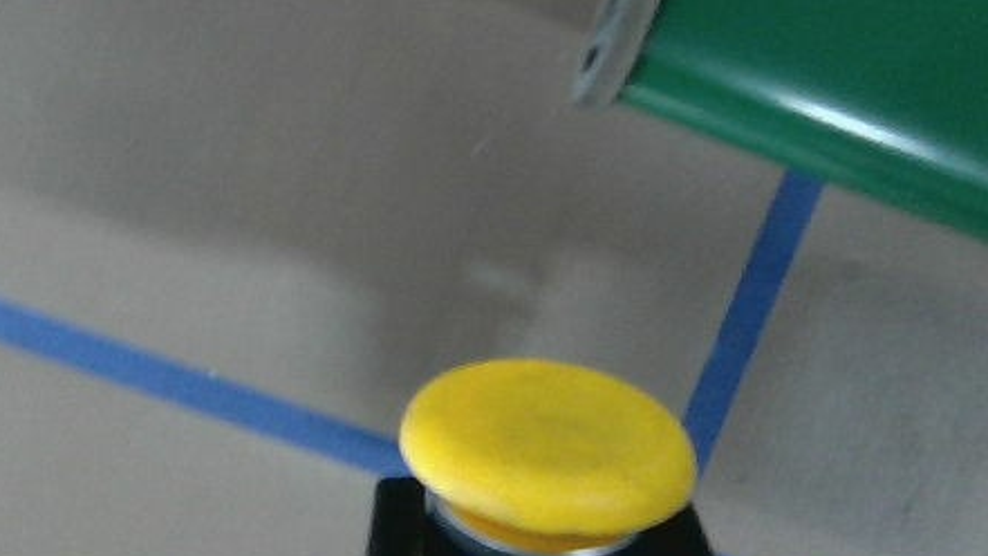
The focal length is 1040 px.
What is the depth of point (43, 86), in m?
0.238
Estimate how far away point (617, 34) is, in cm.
17.9
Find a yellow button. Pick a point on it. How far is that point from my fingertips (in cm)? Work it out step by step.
Where the fingertips would meet: at (538, 533), depth ≈ 16.0 cm
Yellow button: at (554, 458), depth ≈ 13.7 cm
Ahead = object depth - fingertip depth = 13.7 - 16.0 = -2.3 cm
Right of the fingertips ≈ 0.0 cm
Down from the fingertips ≈ -1.8 cm
Straight-line distance = √(ahead² + right² + down²) = √((-2.3)² + 0.0² + (-1.8)²) = 2.9 cm
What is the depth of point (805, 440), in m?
0.255
